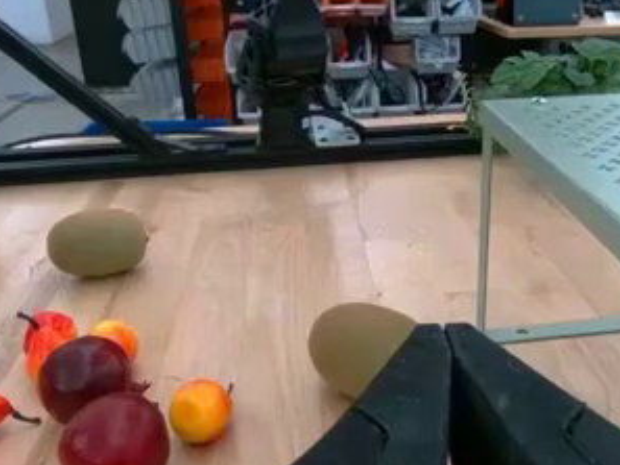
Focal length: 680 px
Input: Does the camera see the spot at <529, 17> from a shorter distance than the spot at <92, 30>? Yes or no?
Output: yes
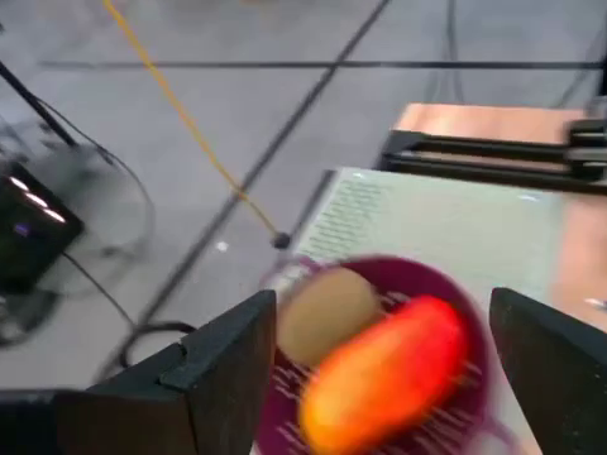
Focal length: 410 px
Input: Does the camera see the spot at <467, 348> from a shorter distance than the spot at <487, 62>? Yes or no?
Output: yes
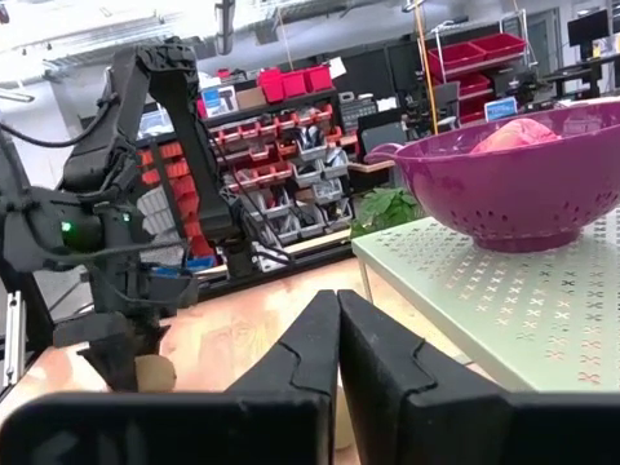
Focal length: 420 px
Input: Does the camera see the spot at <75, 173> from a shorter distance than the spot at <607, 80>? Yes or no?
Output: yes
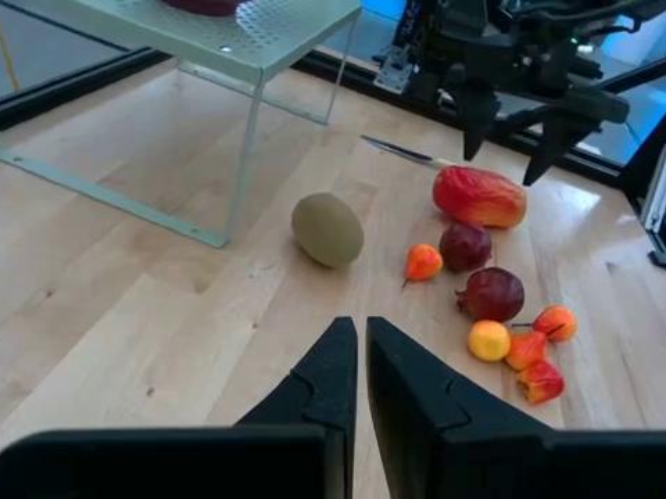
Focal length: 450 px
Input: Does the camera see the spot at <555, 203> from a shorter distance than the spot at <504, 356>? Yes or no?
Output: no
